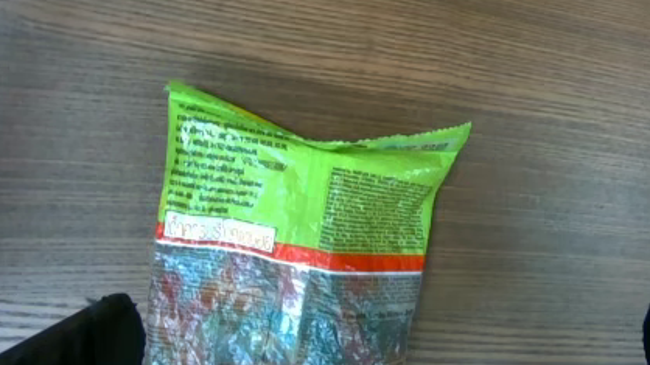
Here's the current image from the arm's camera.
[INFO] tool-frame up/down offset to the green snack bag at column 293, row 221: 2.4 inches down
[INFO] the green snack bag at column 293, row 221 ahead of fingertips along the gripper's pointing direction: 4.7 inches
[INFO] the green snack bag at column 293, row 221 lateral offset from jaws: 1.8 inches to the left
